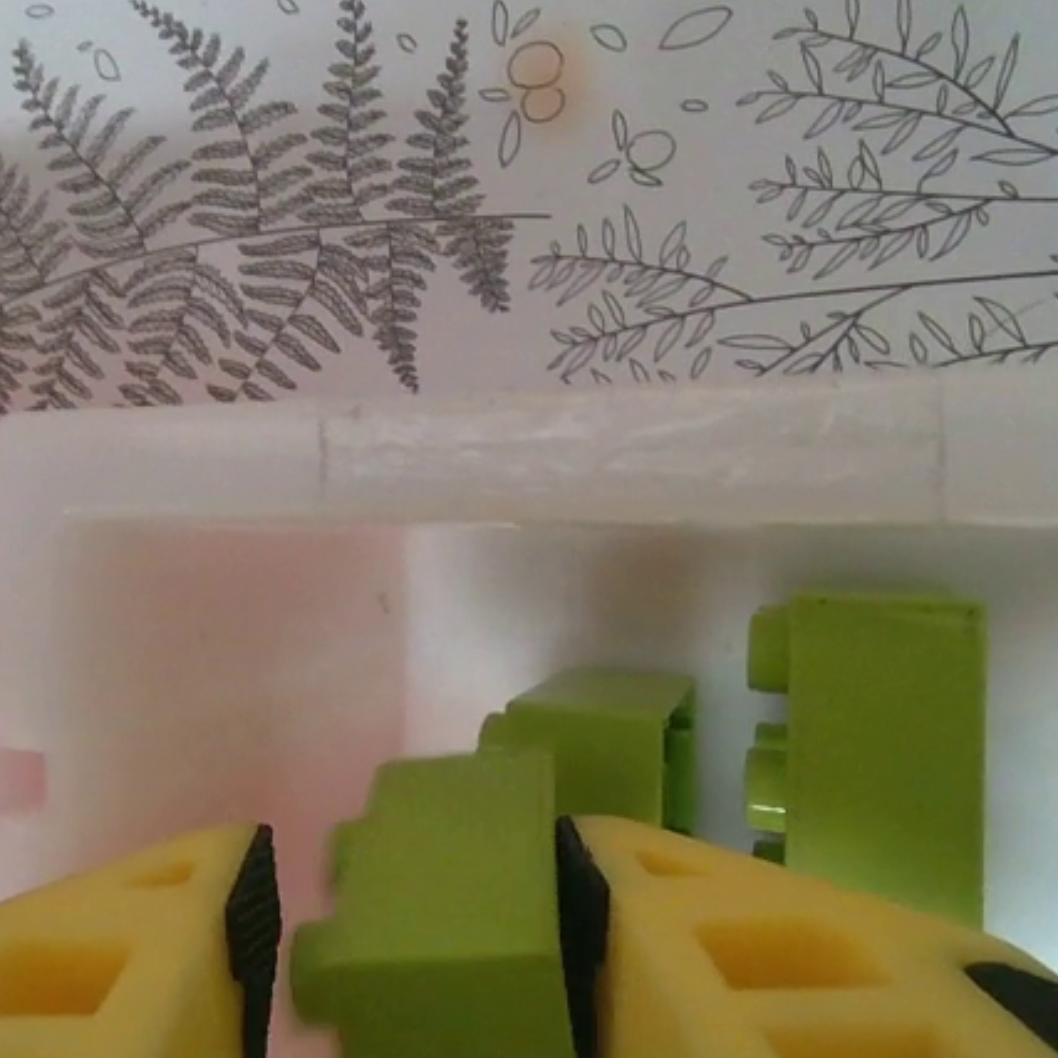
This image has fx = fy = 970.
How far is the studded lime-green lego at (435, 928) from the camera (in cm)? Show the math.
Actual size ~ 2.2 cm
Edges: (297, 940), (556, 918)
Apparent size = sqrt((556 - 297)**2 + (940 - 918)**2) = 260 px
Distance from the camera = focal length * actual size / apparent size = 970 * 2.2 / 260 = 8.2 cm
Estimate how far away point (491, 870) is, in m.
0.085
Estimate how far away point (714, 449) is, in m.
0.067
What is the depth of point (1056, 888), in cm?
12.3
